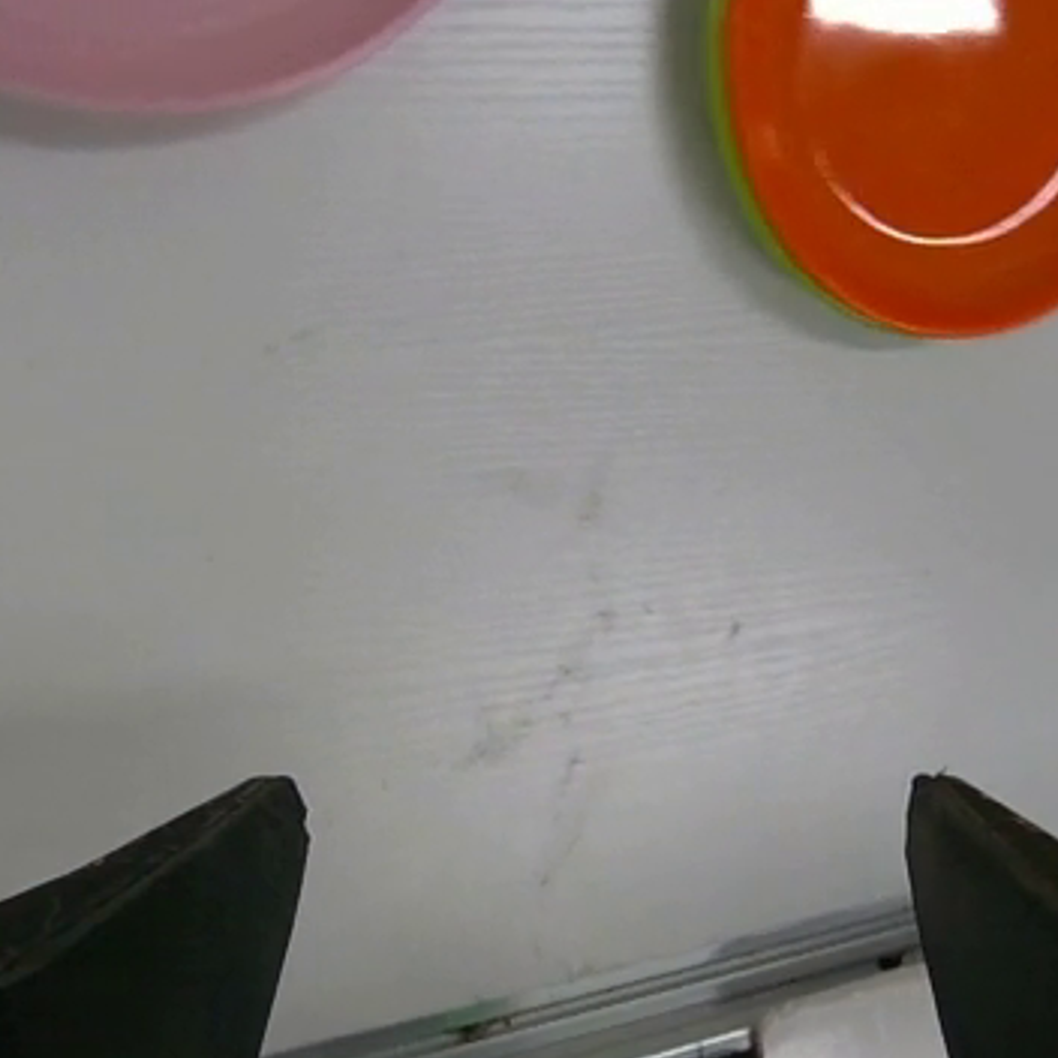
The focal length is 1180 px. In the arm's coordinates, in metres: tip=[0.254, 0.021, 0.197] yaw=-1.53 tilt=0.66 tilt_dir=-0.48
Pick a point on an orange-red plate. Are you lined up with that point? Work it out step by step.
Orange-red plate: pixel (966, 109)
Spot straight below the gripper: (368, 524)
Error right in the picture: about 0.175 m
Error up in the picture: about 0.108 m
Picture right, in the arm's axes = (cos(yaw), sin(yaw)) = (cos(-1.53), sin(-1.53)) = (0.041, -0.999)
Picture up, in the arm's axes = (-sin(yaw), cos(yaw)) = (0.999, 0.041)
Move = error right * picture right + error up * picture up = 0.175 * (0.041, -0.999) + 0.108 * (0.999, 0.041) = (0.115, -0.170) m
New position = tip + move = (0.254, 0.021) + (0.115, -0.170) = (0.369, -0.149) m
Length of the move = sqrt(0.115^2 + (-0.170)^2) = 0.205 m
Lined up (within 0.02 m)? 0.205 >= 0.02, so no
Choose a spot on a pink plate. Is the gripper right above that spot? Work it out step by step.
Pink plate: pixel (124, 25)
Spot straight below the gripper: (368, 524)
Error right in the picture: about -0.046 m
Error up in the picture: about 0.116 m
Picture right, in the arm's axes = (cos(yaw), sin(yaw)) = (cos(-1.53), sin(-1.53)) = (0.041, -0.999)
Picture up, in the arm's axes = (-sin(yaw), cos(yaw)) = (0.999, 0.041)
Move = error right * picture right + error up * picture up = -0.046 * (0.041, -0.999) + 0.116 * (0.999, 0.041) = (0.114, 0.051) m
New position = tip + move = (0.254, 0.021) + (0.114, 0.051) = (0.368, 0.072) m
Length of the move = sqrt(0.114^2 + 0.051^2) = 0.125 m
Lined up (within 0.02 m)? 0.125 >= 0.02, so no
